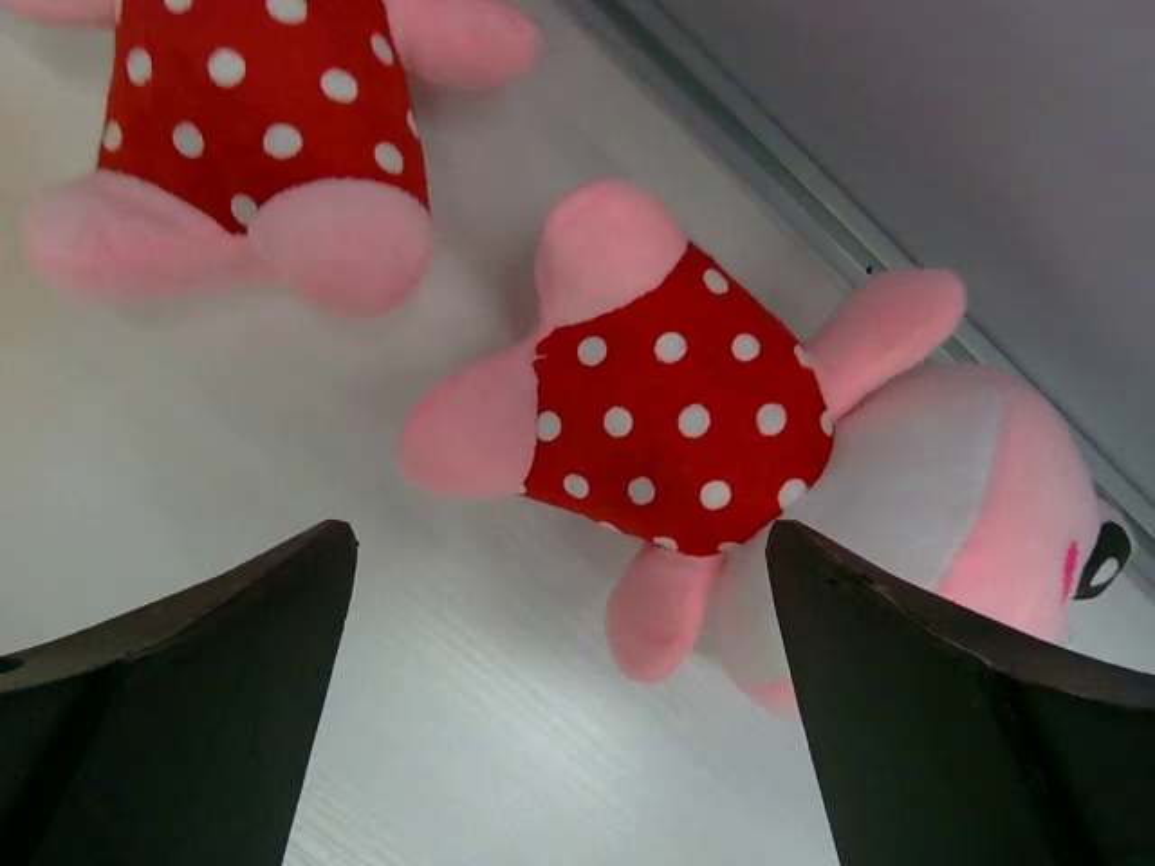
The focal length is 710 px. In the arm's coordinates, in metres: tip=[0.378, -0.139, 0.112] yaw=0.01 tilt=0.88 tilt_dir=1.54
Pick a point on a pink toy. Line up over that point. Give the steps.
Pink toy: at (957, 486)
Going straight down, the gripper lands at: (554, 515)
Offset right in the picture ≈ 0.091 m
Offset up in the picture ≈ 0.010 m
Picture right, in the arm's axes = (cos(yaw), sin(yaw)) = (cos(0.01), sin(0.01)) = (1.000, 0.010)
Picture up, in the arm's axes = (-sin(yaw), cos(yaw)) = (-0.010, 1.000)
Move = offset right × picture right + offset up × picture up = 0.091 × (1.000, 0.010) + 0.010 × (-0.010, 1.000) = (0.091, 0.011) m
New position = tip + move = (0.378, -0.139) + (0.091, 0.011) = (0.469, -0.128) m
Distance to move = √(0.091² + 0.011²) = 0.092 m
Lined up before the move (within 0.02 m)? 0.092 ≥ 0.02, so no
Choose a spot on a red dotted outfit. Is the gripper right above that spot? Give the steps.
Red dotted outfit: at (683, 423)
Going straight down, the gripper lands at: (554, 515)
Offset right in the picture ≈ 0.031 m
Offset up in the picture ≈ 0.024 m
Picture right, in the arm's axes = (cos(yaw), sin(yaw)) = (cos(0.01), sin(0.01)) = (1.000, 0.010)
Picture up, in the arm's axes = (-sin(yaw), cos(yaw)) = (-0.010, 1.000)
Move = offset right × picture right + offset up × picture up = 0.031 × (1.000, 0.010) + 0.024 × (-0.010, 1.000) = (0.031, 0.024) m
New position = tip + move = (0.378, -0.139) + (0.031, 0.024) = (0.409, -0.115) m
Distance to move = √(0.031² + 0.024²) = 0.039 m
Lined up (within 0.02 m)? 0.039 ≥ 0.02, so no
